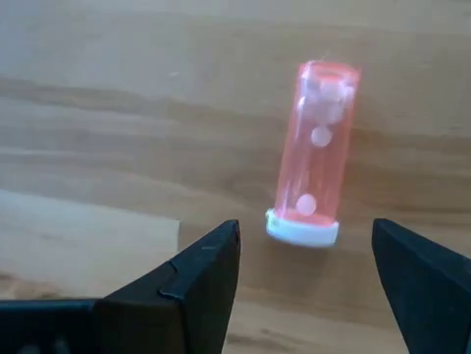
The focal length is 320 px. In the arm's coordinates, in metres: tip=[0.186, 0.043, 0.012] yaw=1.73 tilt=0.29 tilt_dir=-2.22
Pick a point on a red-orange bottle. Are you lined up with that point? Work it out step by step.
Red-orange bottle: pixel (311, 152)
Where the gripper would land: (315, 220)
Offset right in the image ≈ -0.003 m
Offset up in the image ≈ 0.026 m
Image right, in the arm's axes = (cos(yaw), sin(yaw)) = (cos(1.73), sin(1.73)) = (-0.159, 0.987)
Image up, in the arm's axes = (-sin(yaw), cos(yaw)) = (-0.987, -0.159)
Move = offset right * image right + offset up * image up = -0.003 * (-0.159, 0.987) + 0.026 * (-0.987, -0.159) = (-0.025, -0.007) m
Target = tip + move = (0.186, 0.043) + (-0.025, -0.007) = (0.161, 0.036) m
Distance to move = sqrt((-0.025)^2 + (-0.007)^2) = 0.026 m
Lined up (within 0.02 m)? 0.026 >= 0.02, so no
